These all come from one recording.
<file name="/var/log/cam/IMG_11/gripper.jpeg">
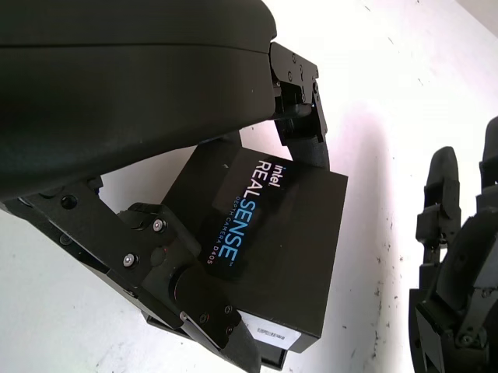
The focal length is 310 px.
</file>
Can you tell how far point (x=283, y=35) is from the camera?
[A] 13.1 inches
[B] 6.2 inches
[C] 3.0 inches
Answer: A
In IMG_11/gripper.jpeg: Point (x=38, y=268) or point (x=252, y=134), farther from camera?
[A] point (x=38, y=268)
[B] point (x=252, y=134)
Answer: B
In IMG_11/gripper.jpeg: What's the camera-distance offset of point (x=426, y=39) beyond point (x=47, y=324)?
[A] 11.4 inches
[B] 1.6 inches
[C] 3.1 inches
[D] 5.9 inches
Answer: A
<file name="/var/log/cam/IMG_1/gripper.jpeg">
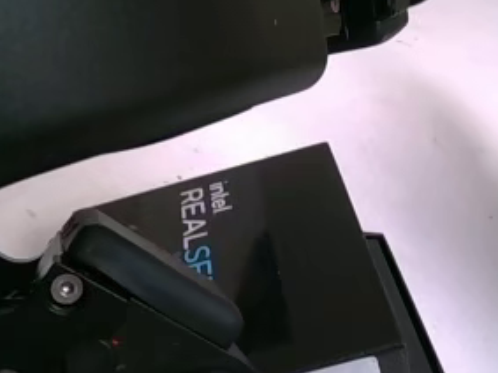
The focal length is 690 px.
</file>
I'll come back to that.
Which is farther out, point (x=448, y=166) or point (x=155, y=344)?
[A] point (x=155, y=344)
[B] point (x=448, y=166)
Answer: B
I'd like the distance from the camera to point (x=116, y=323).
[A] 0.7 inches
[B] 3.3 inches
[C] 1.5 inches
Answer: B
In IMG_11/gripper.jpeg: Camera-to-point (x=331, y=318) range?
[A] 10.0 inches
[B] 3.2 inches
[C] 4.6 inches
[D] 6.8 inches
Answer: A
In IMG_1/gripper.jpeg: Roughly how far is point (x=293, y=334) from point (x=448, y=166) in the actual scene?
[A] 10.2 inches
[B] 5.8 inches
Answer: A
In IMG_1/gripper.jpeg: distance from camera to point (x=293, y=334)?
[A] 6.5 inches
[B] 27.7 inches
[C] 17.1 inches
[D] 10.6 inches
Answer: A
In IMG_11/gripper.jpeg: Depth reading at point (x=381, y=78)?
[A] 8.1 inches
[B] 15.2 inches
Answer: B
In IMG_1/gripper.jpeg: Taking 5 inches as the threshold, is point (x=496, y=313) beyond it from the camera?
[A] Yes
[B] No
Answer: A
